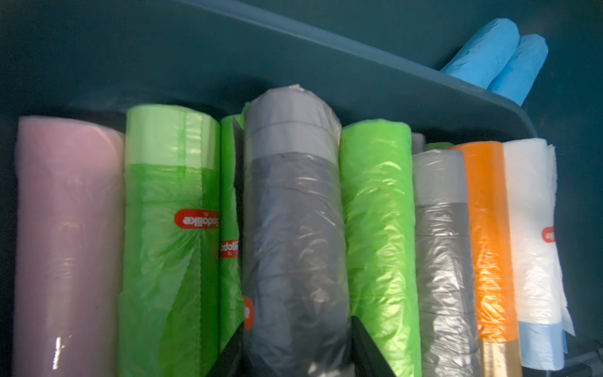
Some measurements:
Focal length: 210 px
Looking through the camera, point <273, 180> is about 7.9 centimetres away.
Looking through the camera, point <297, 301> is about 7.1 centimetres away.
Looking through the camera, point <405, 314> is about 9.9 centimetres away.
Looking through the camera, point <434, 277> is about 11.2 centimetres away.
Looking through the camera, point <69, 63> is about 9.5 centimetres away.
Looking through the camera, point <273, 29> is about 9.0 centimetres away.
